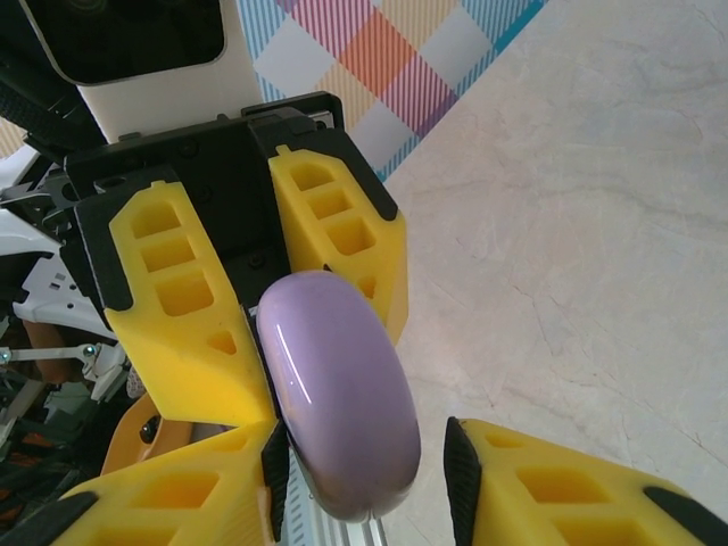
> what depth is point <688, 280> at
approximately 31.4cm
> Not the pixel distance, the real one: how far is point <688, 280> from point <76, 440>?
approximately 406.3cm
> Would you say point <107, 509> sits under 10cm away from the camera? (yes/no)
yes
